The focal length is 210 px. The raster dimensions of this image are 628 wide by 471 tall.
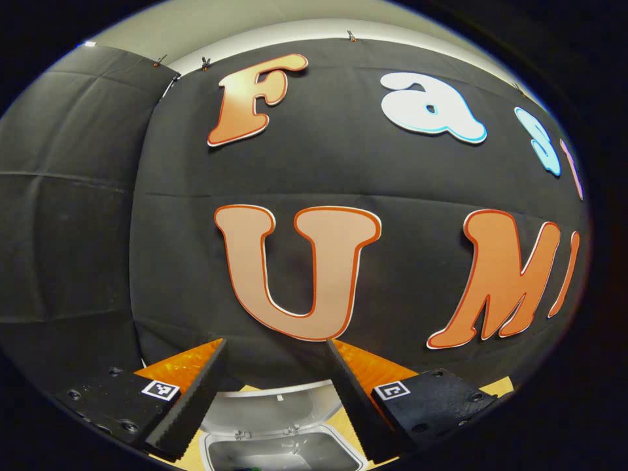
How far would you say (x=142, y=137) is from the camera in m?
0.436

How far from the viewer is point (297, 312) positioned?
0.406 metres

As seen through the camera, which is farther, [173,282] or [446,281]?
[173,282]

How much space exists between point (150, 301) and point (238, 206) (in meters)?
0.414

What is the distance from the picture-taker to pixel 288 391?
0.475 feet

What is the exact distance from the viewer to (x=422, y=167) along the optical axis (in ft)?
1.115

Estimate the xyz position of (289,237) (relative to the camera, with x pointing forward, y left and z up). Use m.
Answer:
(0.398, 0.046, -0.005)

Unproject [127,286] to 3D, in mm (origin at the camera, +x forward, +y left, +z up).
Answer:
(420, 539, -172)

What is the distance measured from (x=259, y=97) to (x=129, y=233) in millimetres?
579

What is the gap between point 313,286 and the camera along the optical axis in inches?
15.42

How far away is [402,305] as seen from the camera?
13.96 inches

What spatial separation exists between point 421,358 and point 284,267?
0.396m

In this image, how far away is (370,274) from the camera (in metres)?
0.364

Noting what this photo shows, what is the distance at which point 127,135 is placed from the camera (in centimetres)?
37.6

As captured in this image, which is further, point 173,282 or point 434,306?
point 173,282

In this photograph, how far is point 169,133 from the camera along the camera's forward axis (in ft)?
1.472

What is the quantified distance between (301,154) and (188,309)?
20.05 inches

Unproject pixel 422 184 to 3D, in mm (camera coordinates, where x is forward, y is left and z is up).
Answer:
(340, -204, 105)

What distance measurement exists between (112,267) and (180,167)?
15.02 inches

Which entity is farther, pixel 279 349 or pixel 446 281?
pixel 279 349

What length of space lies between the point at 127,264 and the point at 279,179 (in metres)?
0.519
